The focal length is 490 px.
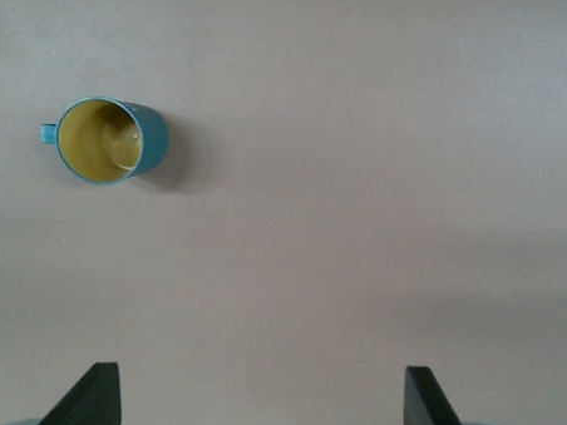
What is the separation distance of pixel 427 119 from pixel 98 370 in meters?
0.461

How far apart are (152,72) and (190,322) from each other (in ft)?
0.948

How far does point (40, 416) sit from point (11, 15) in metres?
0.471

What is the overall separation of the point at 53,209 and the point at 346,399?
409mm

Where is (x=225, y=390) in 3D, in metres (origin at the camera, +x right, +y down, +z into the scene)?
(-0.070, 0.214, 0.590)

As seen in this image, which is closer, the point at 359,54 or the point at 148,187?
the point at 359,54

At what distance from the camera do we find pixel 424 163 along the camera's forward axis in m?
0.534

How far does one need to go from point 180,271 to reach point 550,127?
0.446 m

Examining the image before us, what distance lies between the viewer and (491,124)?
523mm

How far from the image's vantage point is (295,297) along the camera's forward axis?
566 mm

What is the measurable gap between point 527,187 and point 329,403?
13.47 inches

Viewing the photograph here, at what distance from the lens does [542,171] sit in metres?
0.529

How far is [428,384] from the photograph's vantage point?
0.436 ft

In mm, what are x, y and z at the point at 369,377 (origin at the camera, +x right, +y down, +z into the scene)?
(103, 198, 580)

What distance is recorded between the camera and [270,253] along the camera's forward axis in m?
0.559

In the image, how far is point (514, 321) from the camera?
561mm

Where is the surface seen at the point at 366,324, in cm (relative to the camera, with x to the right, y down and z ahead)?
(9.8, 13.1, 56.8)

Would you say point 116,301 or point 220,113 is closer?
point 220,113

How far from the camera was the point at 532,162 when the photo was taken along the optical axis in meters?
0.528

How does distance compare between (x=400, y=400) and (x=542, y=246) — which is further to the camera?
(x=400, y=400)

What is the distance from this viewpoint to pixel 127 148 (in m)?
0.545
